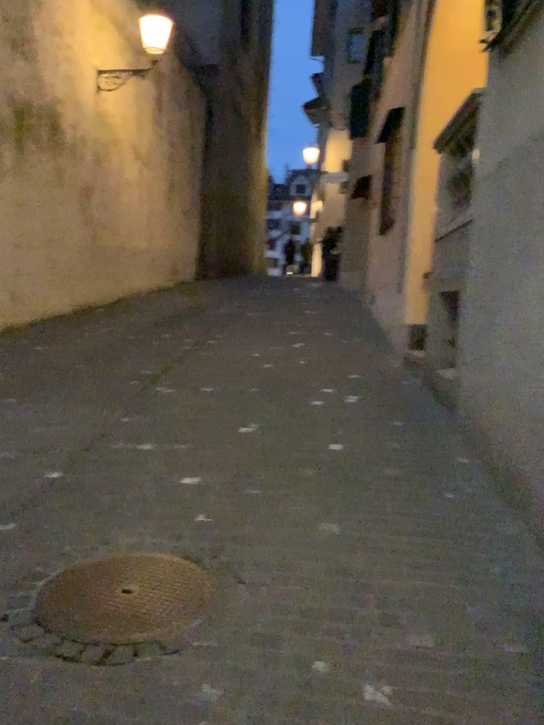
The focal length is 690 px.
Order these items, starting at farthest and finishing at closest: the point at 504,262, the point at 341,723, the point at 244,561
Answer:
the point at 504,262 > the point at 244,561 > the point at 341,723

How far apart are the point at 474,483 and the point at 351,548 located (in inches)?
47.8

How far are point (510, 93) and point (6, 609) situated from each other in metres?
3.71

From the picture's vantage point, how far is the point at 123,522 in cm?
353

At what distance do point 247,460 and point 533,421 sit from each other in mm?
1751

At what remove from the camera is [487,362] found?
13.2ft

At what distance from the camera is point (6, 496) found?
12.4 feet

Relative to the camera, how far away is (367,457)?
4.60 metres

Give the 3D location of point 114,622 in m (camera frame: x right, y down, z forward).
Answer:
(-0.59, 0.98, 2.62)

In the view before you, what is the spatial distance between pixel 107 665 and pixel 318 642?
2.47 feet

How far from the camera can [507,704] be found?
7.53ft

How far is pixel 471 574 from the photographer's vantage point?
10.1 ft

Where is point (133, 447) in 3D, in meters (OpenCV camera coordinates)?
(-0.94, 0.58, 4.70)

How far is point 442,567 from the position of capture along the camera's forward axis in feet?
10.3

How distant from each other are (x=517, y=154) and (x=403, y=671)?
2.99 meters

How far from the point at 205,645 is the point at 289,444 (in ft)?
7.95

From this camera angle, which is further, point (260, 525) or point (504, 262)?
point (504, 262)

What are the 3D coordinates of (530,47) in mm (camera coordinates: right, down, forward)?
(1475, -1798, 3950)

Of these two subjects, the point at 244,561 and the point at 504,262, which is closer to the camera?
the point at 244,561

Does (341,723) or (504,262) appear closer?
(341,723)

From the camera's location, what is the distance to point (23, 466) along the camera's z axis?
4.25m

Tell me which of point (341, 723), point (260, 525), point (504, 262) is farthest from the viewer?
point (504, 262)

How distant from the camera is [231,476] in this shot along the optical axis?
421 centimetres
